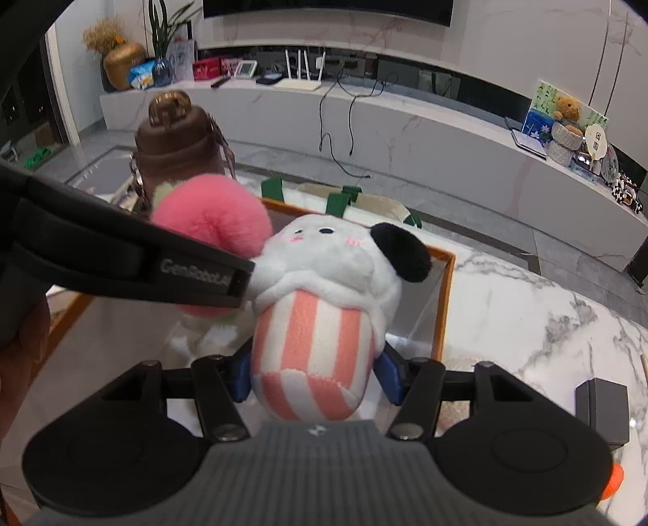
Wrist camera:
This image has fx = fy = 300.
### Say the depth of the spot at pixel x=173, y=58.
About 136.5 cm from the camera.

